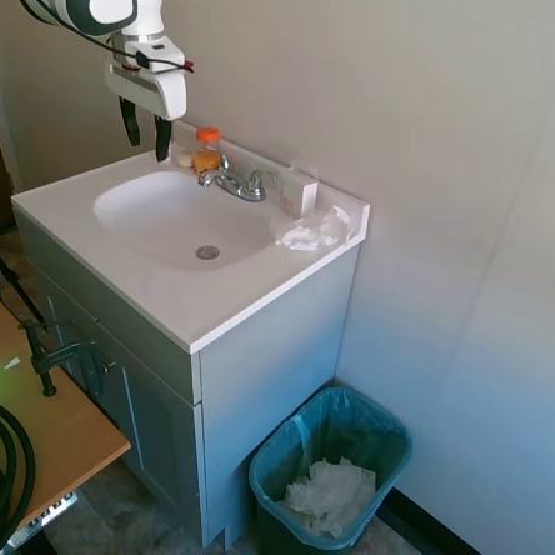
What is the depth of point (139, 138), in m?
0.959
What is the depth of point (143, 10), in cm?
75.8
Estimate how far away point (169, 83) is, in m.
0.789
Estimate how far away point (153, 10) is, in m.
0.769
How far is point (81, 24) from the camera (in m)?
0.695
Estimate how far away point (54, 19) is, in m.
0.729
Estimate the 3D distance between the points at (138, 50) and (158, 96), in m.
0.076
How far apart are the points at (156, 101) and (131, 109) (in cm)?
11.8
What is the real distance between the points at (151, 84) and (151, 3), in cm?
12.1
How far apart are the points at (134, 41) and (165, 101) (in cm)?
10.2
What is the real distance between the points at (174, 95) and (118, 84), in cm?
15.2
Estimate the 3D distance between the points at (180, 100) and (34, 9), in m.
0.251
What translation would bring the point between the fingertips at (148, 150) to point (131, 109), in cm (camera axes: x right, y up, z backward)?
-2.6, 7.3, 2.1
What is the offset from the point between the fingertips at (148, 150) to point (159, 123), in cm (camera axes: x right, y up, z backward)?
3.8, 3.0, 8.3
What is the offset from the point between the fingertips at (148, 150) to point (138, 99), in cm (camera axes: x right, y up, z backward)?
0.0, 7.3, 7.9
